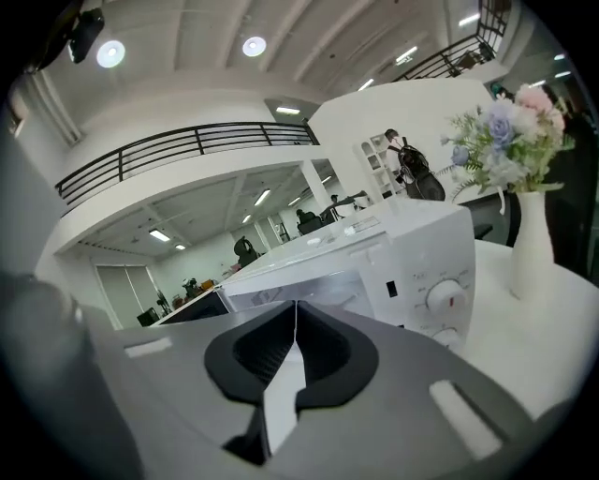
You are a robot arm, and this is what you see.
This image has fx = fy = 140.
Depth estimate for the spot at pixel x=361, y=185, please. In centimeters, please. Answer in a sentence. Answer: I'd estimate 276 cm.
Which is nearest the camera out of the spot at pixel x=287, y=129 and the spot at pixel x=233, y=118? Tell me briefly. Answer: The spot at pixel x=233, y=118, it seems.
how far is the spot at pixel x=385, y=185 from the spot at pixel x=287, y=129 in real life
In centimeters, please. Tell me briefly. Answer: Roughly 273 cm in a straight line.
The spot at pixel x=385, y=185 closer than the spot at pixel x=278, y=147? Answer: Yes
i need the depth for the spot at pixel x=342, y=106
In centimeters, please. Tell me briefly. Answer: Approximately 224 cm.
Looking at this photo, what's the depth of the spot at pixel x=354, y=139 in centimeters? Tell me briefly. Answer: 240 cm, roughly.
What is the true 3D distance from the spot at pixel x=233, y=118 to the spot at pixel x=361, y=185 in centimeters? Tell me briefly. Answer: Roughly 314 cm in a straight line.
